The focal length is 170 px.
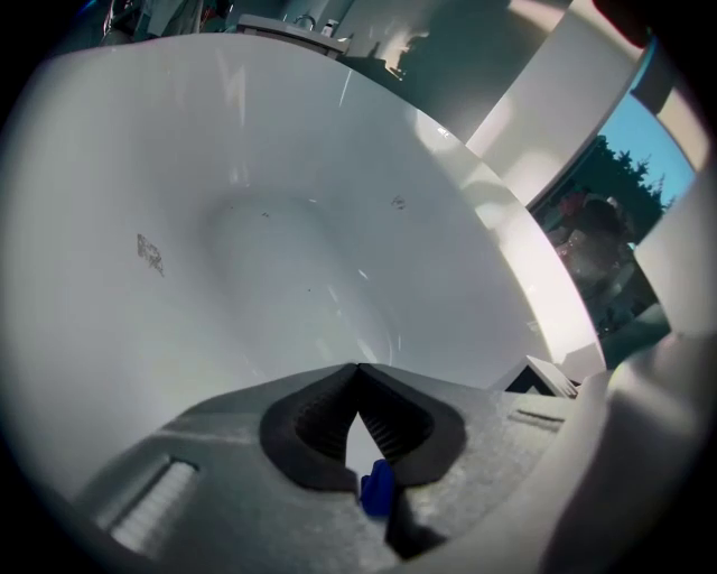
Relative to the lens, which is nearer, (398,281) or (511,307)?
(511,307)

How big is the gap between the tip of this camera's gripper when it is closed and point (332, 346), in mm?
293

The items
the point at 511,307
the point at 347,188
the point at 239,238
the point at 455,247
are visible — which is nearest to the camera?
the point at 511,307

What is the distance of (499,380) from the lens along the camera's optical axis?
27.6 cm

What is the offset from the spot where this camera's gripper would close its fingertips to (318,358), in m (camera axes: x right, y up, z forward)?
(-0.093, -0.111, 0.246)

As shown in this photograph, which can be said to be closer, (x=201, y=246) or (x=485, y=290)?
(x=485, y=290)

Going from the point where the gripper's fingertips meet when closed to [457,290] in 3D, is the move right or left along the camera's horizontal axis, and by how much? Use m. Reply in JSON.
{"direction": "right", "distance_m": 0.218}

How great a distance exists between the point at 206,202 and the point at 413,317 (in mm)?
721

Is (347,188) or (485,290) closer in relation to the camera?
(485,290)

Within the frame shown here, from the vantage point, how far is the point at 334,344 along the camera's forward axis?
0.384 meters

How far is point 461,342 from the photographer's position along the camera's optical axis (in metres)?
0.343

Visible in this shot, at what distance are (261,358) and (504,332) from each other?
1.661 ft

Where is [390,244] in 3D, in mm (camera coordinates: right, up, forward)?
(91, 108, 451)

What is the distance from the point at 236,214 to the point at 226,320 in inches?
13.53

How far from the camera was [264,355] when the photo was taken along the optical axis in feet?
1.030

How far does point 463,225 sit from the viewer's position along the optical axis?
32.3 cm

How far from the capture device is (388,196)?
434 millimetres

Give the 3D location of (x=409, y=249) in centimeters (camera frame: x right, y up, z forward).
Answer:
(13.4, 9.0, 41.8)

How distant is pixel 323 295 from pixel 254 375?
24.3 centimetres

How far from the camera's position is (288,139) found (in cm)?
46.1

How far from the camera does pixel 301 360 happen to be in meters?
0.339

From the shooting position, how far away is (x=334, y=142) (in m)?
0.476

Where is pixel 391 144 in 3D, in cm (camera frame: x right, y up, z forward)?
(9.7, 39.5, 39.1)

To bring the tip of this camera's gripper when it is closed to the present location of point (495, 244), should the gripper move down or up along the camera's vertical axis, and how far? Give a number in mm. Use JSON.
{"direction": "up", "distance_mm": 133}

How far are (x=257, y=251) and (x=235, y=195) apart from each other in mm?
262

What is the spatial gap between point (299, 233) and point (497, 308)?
0.558 m

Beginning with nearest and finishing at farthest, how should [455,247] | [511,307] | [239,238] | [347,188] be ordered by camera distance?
[511,307], [455,247], [239,238], [347,188]
